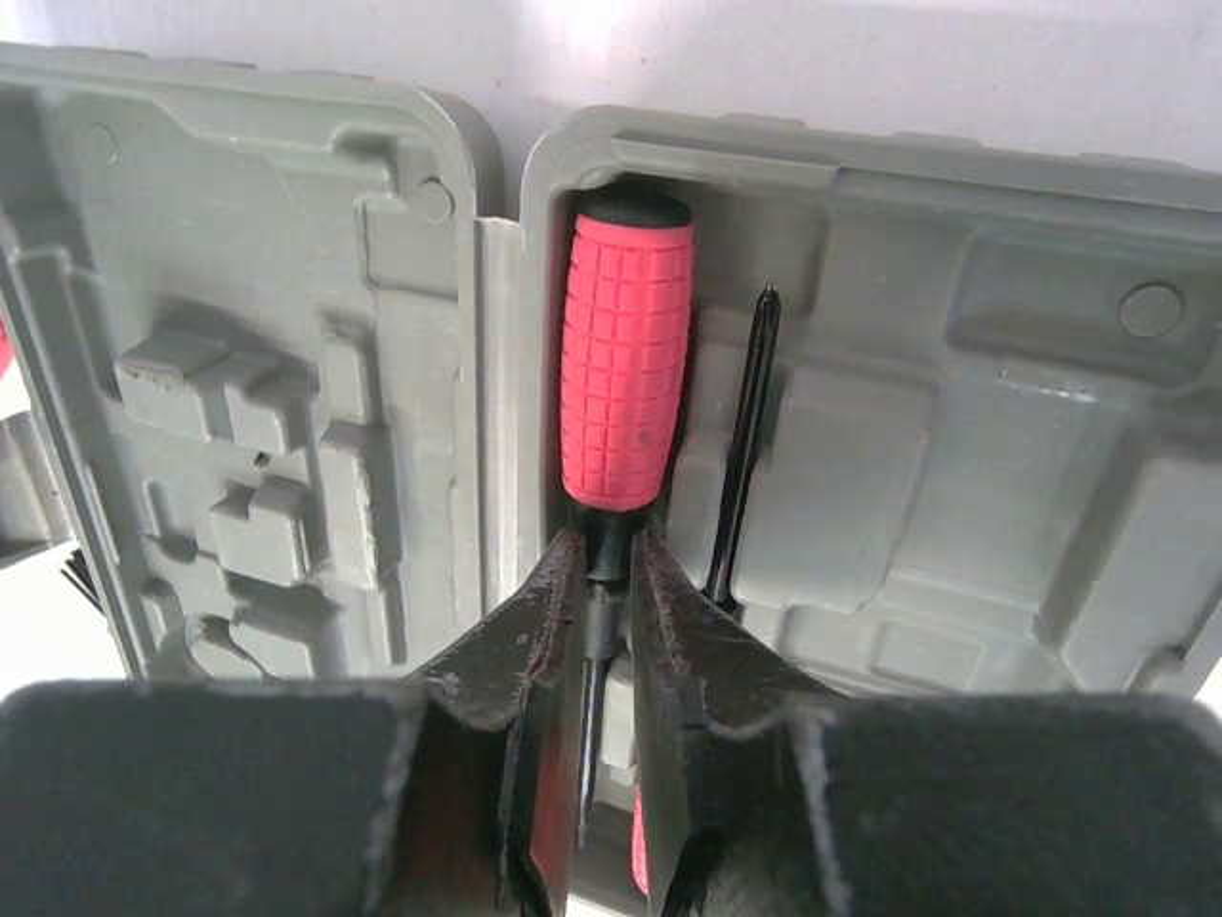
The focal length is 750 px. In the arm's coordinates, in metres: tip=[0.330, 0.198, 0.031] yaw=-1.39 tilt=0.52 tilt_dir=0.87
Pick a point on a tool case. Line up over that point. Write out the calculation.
Tool case: pixel (281, 310)
Going straight down, the gripper lands at: (607, 542)
Gap right in the picture ≈ -0.083 m
Gap up in the picture ≈ 0.035 m
Picture right, in the arm's axes = (cos(yaw), sin(yaw)) = (cos(-1.39), sin(-1.39)) = (0.180, -0.984)
Picture up, in the arm's axes = (-sin(yaw), cos(yaw)) = (0.984, 0.180)
Move = gap right × picture right + gap up × picture up = -0.083 × (0.180, -0.984) + 0.035 × (0.984, 0.180) = (0.020, 0.088) m
Goal = tip + move = (0.330, 0.198) + (0.020, 0.088) = (0.350, 0.286) m
Distance to move = √(0.020² + 0.088²) = 0.090 m
Lined up to begin with (within 0.02 m)? 0.090 ≥ 0.02, so no
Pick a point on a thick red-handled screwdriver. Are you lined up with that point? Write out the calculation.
Thick red-handled screwdriver: pixel (634, 237)
Going straight down, the gripper lands at: (607, 542)
Gap right in the picture ≈ 0.005 m
Gap up in the picture ≈ 0.060 m
Picture right, in the arm's axes = (cos(yaw), sin(yaw)) = (cos(-1.39), sin(-1.39)) = (0.180, -0.984)
Picture up, in the arm's axes = (-sin(yaw), cos(yaw)) = (0.984, 0.180)
Move = gap right × picture right + gap up × picture up = 0.005 × (0.180, -0.984) + 0.060 × (0.984, 0.180) = (0.060, 0.006) m
Goal = tip + move = (0.330, 0.198) + (0.060, 0.006) = (0.390, 0.204) m
Distance to move = √(0.060² + 0.006²) = 0.060 m
Lined up (within 0.02 m)? 0.060 ≥ 0.02, so no
